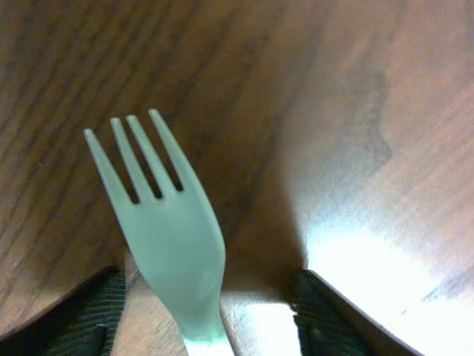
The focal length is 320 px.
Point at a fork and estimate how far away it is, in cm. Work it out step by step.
Position in the image: (169, 225)
Opposite edges: (131, 253), (215, 219)
Size in the image = sqrt((215 - 131)**2 + (253 - 219)**2) = 91 px
Actual size ~ 2.5 cm
Distance from the camera = focal length * actual size / size in the image = 320 * 2.5 / 91 = 8.8 cm
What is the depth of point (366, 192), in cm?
8.7
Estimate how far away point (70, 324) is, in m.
0.07
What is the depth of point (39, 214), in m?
0.09
